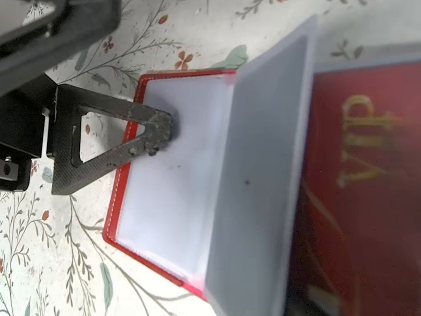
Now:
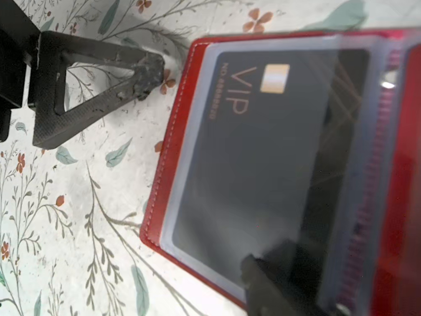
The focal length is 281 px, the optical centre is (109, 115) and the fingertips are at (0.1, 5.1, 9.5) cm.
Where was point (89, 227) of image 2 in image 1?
[68, 235]
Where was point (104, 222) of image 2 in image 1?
[80, 230]
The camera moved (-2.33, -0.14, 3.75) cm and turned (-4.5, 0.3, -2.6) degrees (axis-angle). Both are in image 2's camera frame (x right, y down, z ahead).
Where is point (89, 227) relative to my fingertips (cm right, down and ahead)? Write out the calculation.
In image 1: (68, 235)
Lens distortion: small
With the camera's turn undone = (68, 235) rotated by (4.5, -0.3, 2.6) degrees = (63, 208)
Disparity in x = 63 - 89 = -26 px
Pixels from centre = 63 - 109 = -46 px
Depth = (focal length × move right - pixels from centre × move ahead) / disparity = (281 × (-2.33) - (-46) × 3.75) / (-26) = (-654.73 - (-172.5)) / (-26) = -482.23 / (-26) = 18.5 cm
Right of the camera ≈ -1.3 cm
Down from the camera ≈ 6.9 cm
From the fingertips = (right, down, depth) - fingertips = (-1.3, 6.9, 18.5) - (0.1, 5.1, 9.5) = (-1.4, 1.8, 9.0) cm
Between the fingers? no
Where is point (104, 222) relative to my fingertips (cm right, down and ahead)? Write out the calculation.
In image 1: (80, 230)
Lens distortion: small
With the camera's turn undone = (80, 230) rotated by (4.5, -0.3, 2.6) degrees = (75, 204)
Disparity in x = 75 - 104 = -29 px
Pixels from centre = 75 - 109 = -34 px
Depth = (focal length × move right - pixels from centre × move ahead) / disparity = (281 × (-2.33) - (-34) × 3.75) / (-29) = (-654.73 - (-127.5)) / (-29) = -527.23 / (-29) = 18.2 cm
Right of the camera ≈ -0.3 cm
Down from the camera ≈ 6.5 cm
From the fingertips = (right, down, depth) - fingertips = (-0.3, 6.5, 18.2) - (0.1, 5.1, 9.5) = (-0.4, 1.4, 8.7) cm
Between the fingers? no
